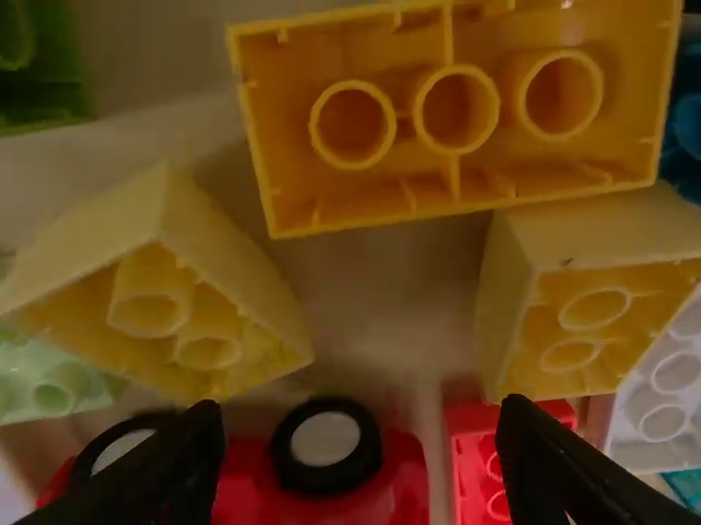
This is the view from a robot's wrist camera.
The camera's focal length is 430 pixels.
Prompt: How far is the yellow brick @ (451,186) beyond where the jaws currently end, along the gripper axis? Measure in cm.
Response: 0.8 cm

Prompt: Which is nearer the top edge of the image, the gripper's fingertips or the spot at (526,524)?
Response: the gripper's fingertips

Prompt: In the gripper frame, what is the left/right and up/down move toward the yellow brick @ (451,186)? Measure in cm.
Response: right 1.7 cm and up 5.1 cm

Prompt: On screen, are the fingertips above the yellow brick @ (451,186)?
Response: no

